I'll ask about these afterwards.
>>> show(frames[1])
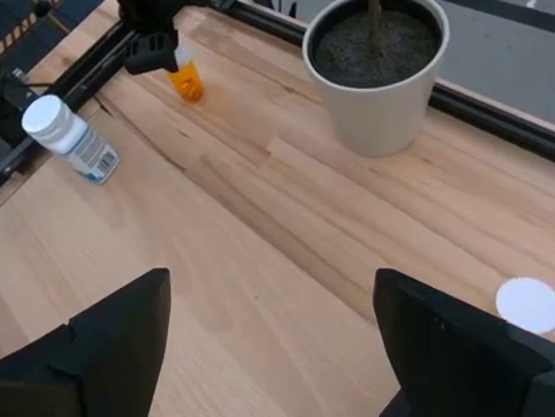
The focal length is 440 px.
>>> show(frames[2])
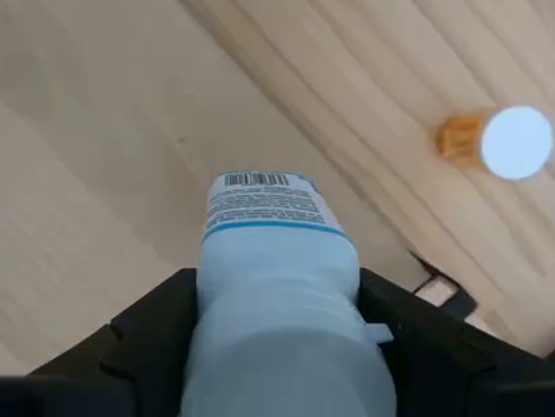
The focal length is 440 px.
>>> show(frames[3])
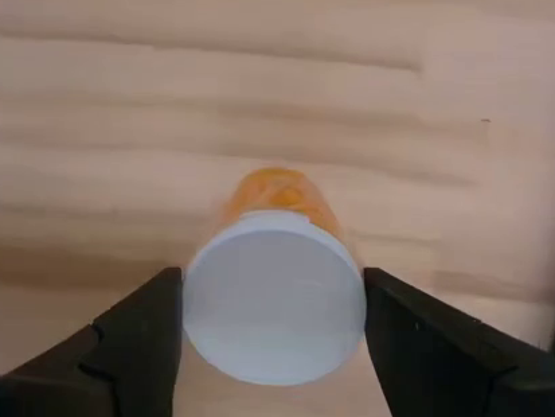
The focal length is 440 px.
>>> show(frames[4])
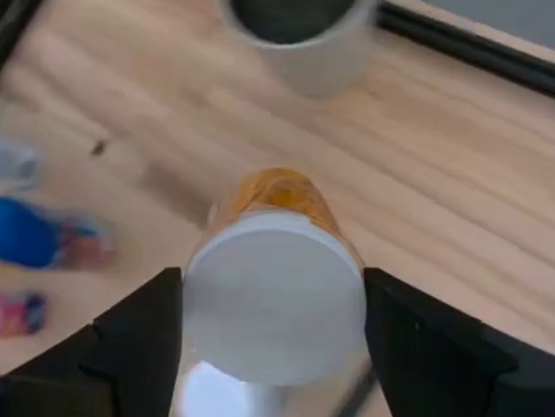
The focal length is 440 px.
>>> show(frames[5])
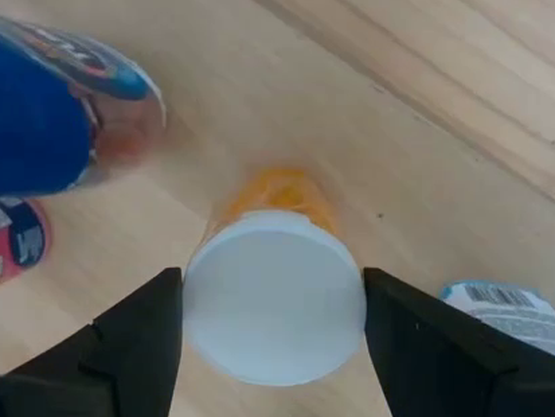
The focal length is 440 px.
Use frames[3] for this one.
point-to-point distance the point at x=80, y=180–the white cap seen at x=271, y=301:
173 millimeters
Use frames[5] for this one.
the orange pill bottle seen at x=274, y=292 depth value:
107 millimeters
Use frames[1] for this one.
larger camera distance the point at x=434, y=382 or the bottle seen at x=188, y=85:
The bottle seen at x=188, y=85
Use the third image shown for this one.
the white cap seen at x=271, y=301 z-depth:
107 millimeters
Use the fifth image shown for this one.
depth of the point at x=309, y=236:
104 millimeters
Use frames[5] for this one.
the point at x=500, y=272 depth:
169 millimeters
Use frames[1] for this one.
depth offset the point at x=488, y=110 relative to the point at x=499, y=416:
437 millimeters
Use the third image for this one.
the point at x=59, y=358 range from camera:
59 millimeters
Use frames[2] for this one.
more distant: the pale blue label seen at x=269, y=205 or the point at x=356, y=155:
The point at x=356, y=155
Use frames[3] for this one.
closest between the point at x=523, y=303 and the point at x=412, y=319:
The point at x=412, y=319
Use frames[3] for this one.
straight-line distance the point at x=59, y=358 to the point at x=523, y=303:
251 millimeters
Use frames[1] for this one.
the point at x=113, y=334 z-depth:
68 millimeters
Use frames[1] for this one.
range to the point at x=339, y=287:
465 millimeters
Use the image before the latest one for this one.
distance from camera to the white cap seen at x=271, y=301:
108 millimeters
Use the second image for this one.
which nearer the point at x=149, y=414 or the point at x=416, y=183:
The point at x=149, y=414
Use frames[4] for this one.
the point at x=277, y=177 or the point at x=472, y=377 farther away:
The point at x=277, y=177
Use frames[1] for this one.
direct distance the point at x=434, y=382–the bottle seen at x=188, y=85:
584 millimeters
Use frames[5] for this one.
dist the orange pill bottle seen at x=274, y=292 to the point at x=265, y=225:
17 millimeters
